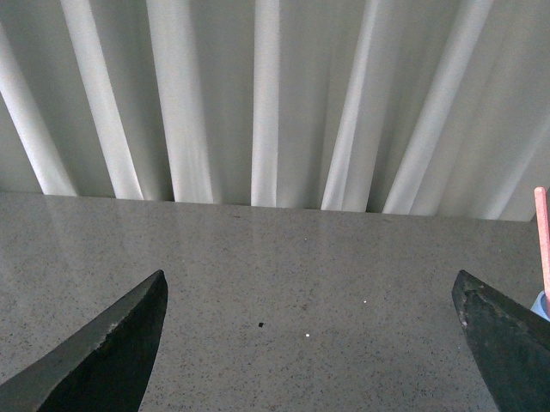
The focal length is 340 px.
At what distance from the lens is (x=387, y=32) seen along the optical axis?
1.529 feet

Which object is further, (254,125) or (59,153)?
(59,153)

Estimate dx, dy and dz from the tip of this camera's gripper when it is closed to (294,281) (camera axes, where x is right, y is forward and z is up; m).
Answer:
(0.020, 0.395, -0.080)

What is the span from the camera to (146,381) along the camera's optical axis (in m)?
0.087

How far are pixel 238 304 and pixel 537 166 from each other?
0.547 meters

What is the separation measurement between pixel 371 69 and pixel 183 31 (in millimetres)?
275

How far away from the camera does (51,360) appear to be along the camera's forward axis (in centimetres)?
6.5

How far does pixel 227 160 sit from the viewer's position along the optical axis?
0.642 m

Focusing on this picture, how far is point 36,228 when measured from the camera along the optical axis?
23.62 inches

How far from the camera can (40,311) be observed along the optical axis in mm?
440

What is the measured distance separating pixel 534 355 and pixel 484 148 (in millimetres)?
627

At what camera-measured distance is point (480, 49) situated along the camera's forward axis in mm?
486

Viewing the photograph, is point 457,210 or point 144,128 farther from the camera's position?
point 457,210

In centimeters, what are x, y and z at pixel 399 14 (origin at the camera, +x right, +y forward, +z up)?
(16.8, 45.8, 26.6)

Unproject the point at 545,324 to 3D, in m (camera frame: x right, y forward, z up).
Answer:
(0.059, 0.075, -0.025)

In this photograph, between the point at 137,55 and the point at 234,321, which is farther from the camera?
the point at 137,55

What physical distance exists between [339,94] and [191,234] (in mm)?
339

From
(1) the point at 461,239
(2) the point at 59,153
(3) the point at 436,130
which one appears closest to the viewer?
(3) the point at 436,130

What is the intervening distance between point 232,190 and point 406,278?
35.8 centimetres

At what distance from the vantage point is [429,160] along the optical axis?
58.5 centimetres

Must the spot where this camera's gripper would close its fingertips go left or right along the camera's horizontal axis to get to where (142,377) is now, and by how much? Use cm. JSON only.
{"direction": "left", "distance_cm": 4.2}

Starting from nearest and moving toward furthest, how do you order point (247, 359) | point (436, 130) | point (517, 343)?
point (517, 343) < point (247, 359) < point (436, 130)

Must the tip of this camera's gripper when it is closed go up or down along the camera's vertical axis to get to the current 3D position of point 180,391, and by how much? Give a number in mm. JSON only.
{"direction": "down", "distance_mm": 167}

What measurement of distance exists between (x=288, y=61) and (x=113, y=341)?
0.504 meters

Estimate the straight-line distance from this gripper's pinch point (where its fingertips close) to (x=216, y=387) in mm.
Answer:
312

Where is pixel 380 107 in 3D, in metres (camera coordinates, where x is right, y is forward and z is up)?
(0.165, 0.534, 0.162)

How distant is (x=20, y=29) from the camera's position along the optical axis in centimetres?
52.6
